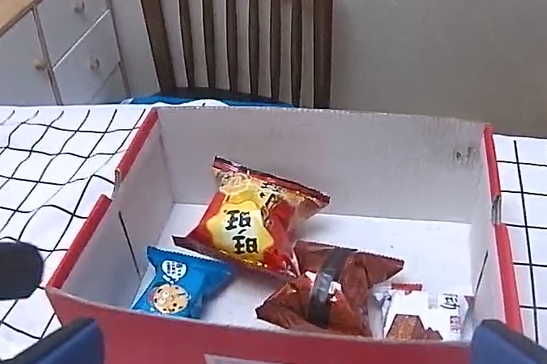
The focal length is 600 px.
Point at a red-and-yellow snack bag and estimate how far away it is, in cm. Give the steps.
Position in the image: (251, 229)
Opposite edges: (237, 262), (266, 173)
Span in the image = sqrt((266 - 237)^2 + (262 - 173)^2) = 94 px
True span ≈ 7.6 cm
Distance = focal length * true span / span in the image = 600 * 7.6 / 94 = 48.5 cm
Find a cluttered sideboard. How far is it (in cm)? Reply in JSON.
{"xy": [21, 23], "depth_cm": 94.6}
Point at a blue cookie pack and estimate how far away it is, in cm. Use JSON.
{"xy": [174, 282], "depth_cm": 43.8}
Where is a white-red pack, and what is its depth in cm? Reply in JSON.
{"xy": [421, 314], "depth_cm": 41.0}
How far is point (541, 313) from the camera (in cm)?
43.6
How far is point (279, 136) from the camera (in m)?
0.495
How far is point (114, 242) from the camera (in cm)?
42.9
